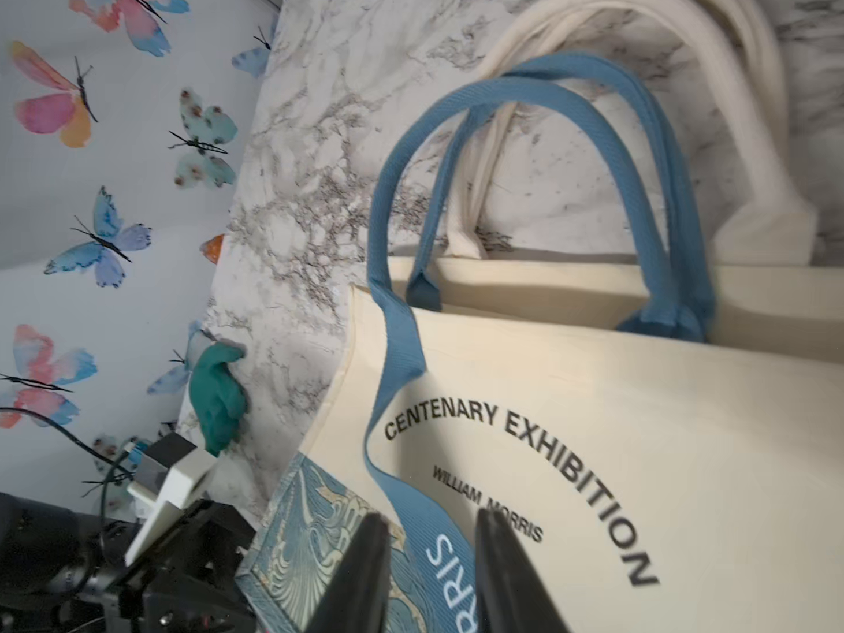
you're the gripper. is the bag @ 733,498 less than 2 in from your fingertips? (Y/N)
N
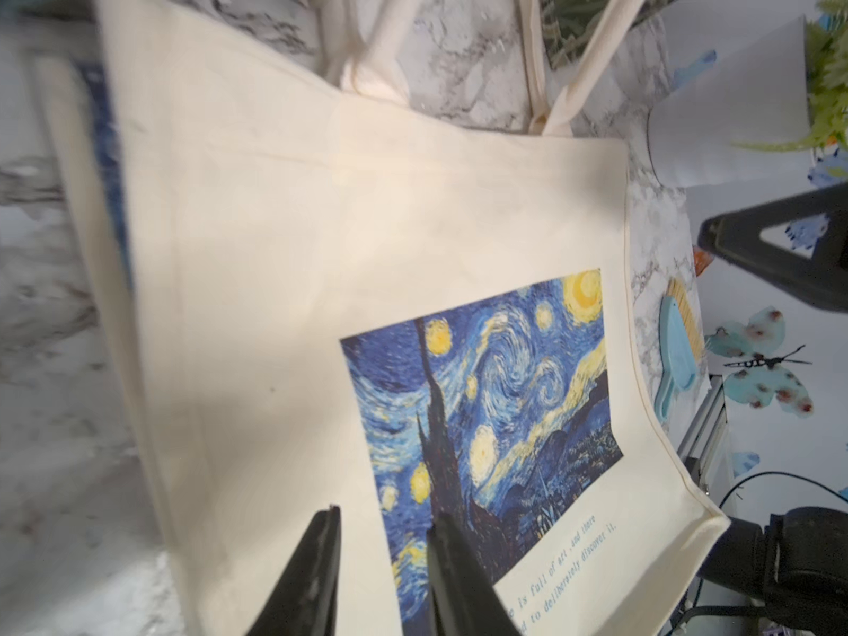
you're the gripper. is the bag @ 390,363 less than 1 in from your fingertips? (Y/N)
N
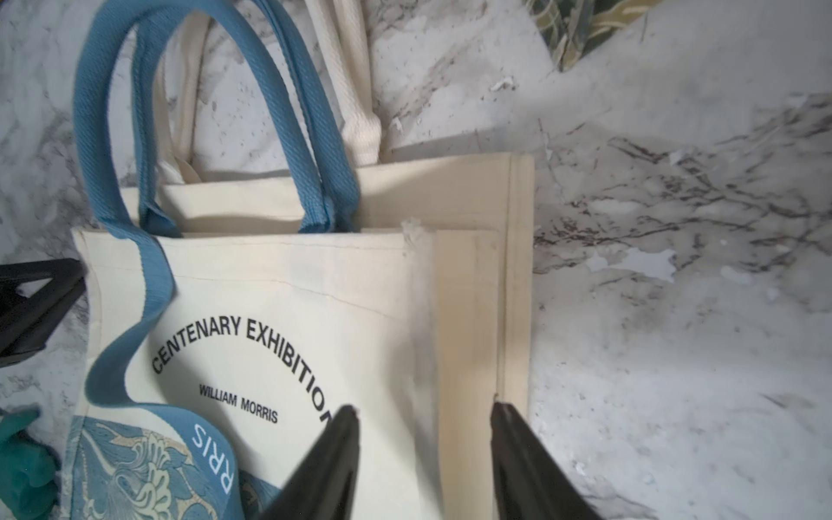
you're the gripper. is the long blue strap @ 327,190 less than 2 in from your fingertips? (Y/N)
N
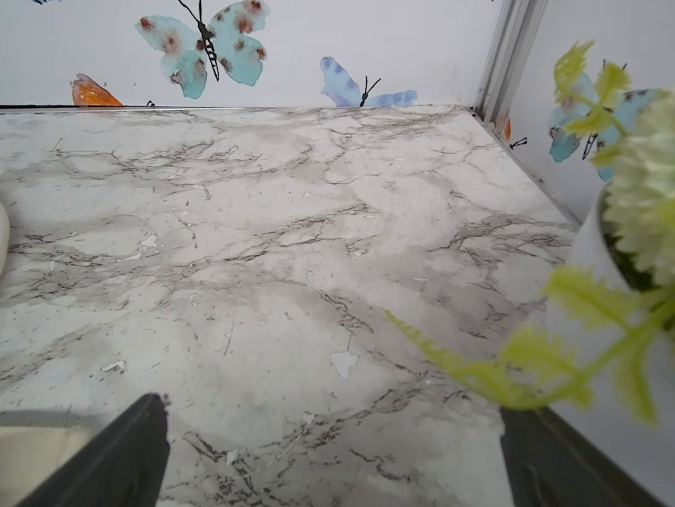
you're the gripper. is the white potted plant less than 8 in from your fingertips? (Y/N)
Y
